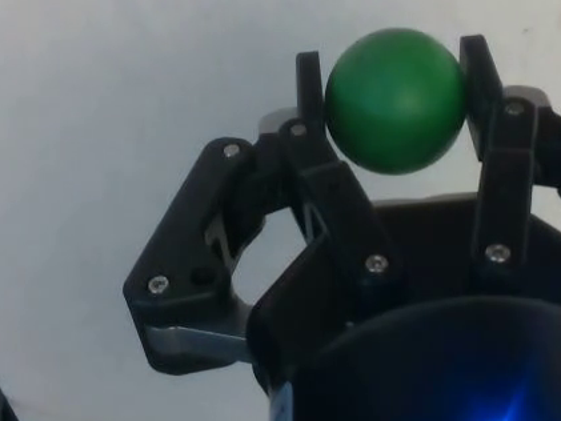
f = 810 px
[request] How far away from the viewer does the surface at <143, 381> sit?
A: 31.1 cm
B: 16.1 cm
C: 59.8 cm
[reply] C
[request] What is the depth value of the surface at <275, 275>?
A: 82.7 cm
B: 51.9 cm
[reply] B
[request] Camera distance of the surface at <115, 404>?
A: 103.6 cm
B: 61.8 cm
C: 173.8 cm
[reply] B
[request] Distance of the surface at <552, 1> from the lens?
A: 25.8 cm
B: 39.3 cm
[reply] B
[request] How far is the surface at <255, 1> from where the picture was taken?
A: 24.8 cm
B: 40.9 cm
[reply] B
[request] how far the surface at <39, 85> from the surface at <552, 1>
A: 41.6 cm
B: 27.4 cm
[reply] B
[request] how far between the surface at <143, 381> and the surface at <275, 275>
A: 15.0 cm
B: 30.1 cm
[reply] A
